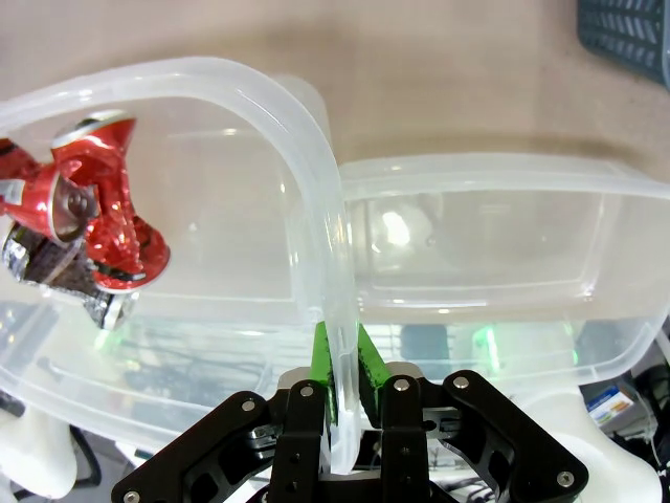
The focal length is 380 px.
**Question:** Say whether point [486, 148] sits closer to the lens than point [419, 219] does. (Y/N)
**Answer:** Y

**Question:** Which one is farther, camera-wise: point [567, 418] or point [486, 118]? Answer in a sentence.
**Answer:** That's point [567, 418].

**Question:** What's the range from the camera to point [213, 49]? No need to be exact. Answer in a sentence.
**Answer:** The camera is 26 cm from point [213, 49].

